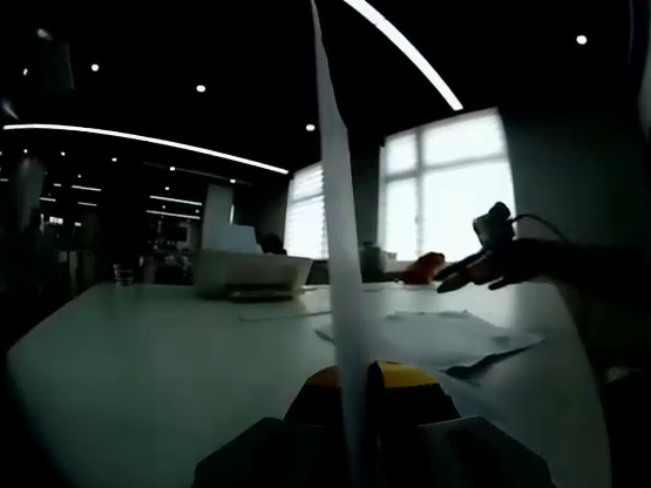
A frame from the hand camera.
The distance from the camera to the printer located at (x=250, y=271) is 0.80 meters.
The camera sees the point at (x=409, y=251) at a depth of 2.78 meters.
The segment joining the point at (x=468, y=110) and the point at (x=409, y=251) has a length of 1.86 meters.
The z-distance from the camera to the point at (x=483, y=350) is 0.28 meters.
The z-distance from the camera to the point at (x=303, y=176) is 4.67 meters.
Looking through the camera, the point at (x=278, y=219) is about 5.23 meters away.
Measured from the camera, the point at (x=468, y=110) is 2.21 meters away.
